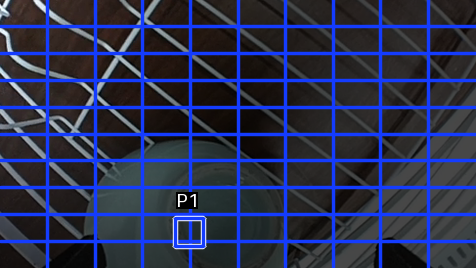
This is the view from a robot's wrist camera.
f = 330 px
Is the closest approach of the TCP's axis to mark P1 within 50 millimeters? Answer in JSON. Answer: {"answer": true}
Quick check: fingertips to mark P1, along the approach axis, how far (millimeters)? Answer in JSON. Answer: {"answer_mm": 26}
